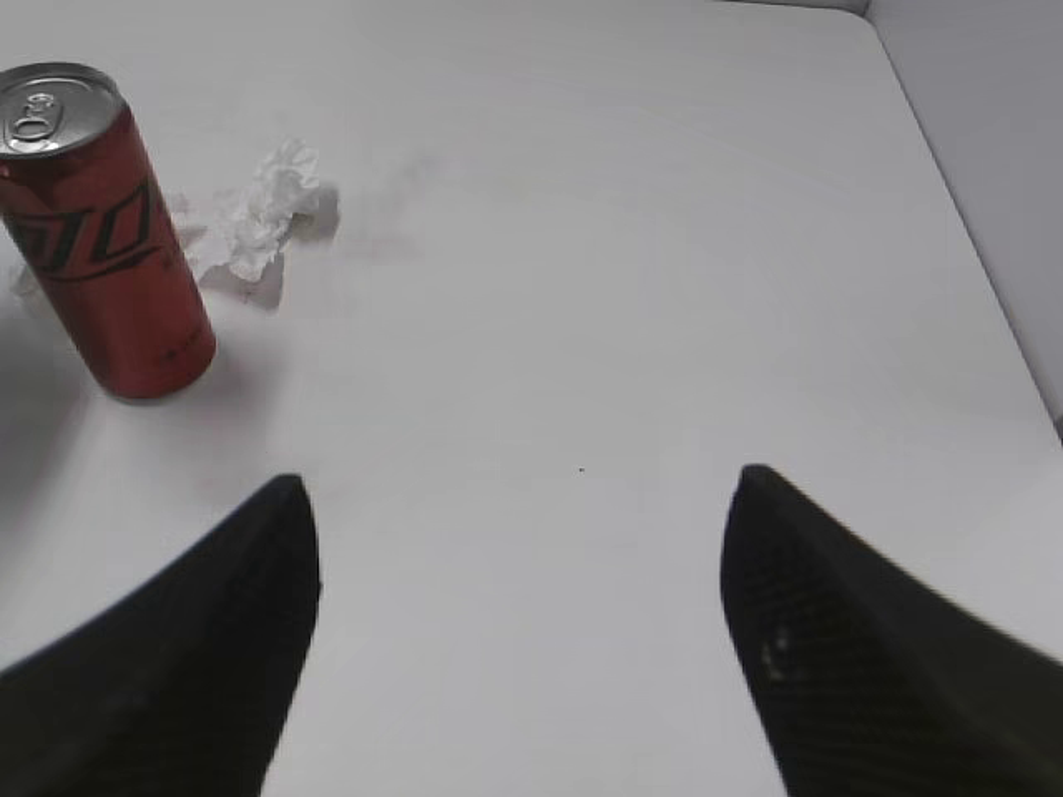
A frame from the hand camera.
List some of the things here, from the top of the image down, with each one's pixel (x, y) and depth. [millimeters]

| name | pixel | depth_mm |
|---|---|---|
| red soda can | [82, 201] | 288 |
| crumpled white tissue | [244, 231] | 423 |

